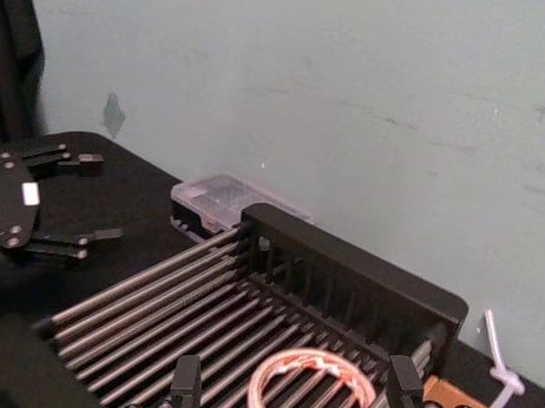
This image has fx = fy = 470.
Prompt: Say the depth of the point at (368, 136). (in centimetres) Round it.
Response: 45 centimetres

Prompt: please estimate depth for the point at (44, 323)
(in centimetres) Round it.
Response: 30 centimetres

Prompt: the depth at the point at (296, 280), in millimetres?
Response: 456 millimetres

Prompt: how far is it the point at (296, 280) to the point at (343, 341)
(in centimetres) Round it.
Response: 8 centimetres

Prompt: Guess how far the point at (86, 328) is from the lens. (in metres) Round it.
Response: 0.33 metres

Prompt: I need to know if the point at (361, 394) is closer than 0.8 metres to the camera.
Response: yes

